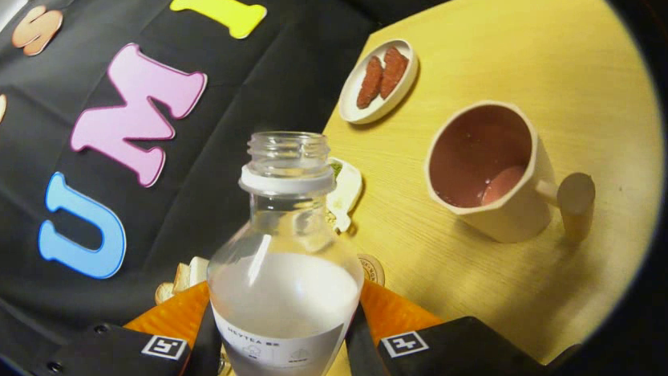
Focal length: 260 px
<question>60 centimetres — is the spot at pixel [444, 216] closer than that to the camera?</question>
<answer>Yes</answer>
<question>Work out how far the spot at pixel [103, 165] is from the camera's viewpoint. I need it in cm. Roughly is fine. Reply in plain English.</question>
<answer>It's roughly 47 centimetres from the lens.</answer>
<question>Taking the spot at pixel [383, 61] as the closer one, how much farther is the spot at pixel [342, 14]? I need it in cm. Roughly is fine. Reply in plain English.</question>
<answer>21 centimetres.</answer>
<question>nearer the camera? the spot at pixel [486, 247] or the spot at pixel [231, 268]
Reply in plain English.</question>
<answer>The spot at pixel [231, 268] is the nearer one.</answer>
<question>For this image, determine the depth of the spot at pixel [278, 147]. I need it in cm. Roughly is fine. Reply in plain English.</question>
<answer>I'd say 8 centimetres.</answer>
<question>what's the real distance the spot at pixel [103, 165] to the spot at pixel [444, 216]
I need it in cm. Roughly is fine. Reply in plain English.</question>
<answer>Around 73 centimetres.</answer>
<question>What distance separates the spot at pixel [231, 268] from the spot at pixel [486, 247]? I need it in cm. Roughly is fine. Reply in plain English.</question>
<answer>Best guess: 21 centimetres.</answer>
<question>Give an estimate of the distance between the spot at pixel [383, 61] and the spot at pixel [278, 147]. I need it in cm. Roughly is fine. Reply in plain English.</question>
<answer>Close to 51 centimetres.</answer>
